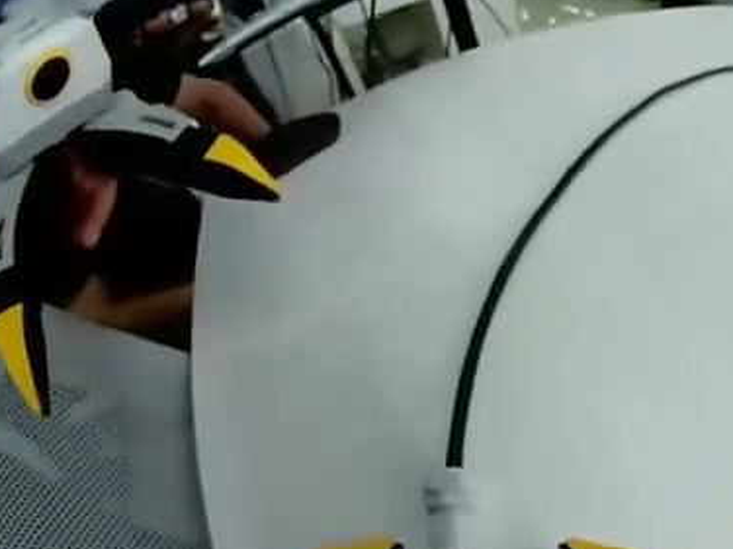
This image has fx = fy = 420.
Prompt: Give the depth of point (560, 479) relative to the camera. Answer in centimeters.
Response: 12.9

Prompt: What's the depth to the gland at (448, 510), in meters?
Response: 0.140

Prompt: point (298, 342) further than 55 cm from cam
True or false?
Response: false

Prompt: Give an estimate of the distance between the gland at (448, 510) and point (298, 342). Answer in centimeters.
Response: 13.0

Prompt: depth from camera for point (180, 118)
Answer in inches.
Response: 8.3

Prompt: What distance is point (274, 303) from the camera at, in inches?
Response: 10.6

